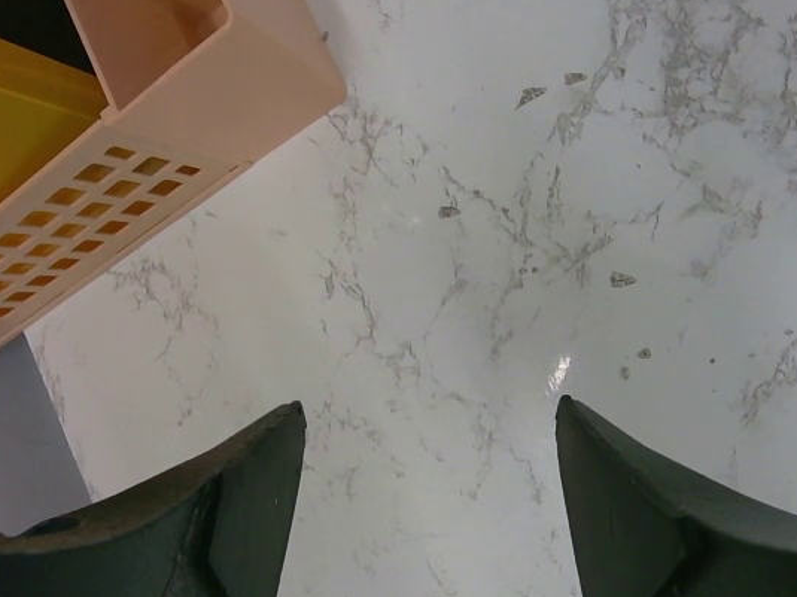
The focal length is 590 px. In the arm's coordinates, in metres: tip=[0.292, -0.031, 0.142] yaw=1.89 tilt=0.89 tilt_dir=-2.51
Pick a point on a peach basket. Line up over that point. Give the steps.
Peach basket: pixel (215, 72)
Going straight down, the gripper lands at: (530, 370)
Error right in the picture ~ -0.107 m
Error up in the picture ~ 0.121 m
Picture right, in the arm's axes = (cos(yaw), sin(yaw)) = (cos(1.89), sin(1.89)) = (-0.314, 0.949)
Picture up, in the arm's axes = (-sin(yaw), cos(yaw)) = (-0.949, -0.314)
Move = error right * picture right + error up * picture up = -0.107 * (-0.314, 0.949) + 0.121 * (-0.949, -0.314) = (-0.081, -0.140) m
Target = tip + move = (0.292, -0.031) + (-0.081, -0.140) = (0.211, -0.171) m
Distance to move = sqrt((-0.081)**2 + (-0.140)**2) = 0.162 m
Lined up before the move (within 0.02 m)? 0.162 >= 0.02, so no
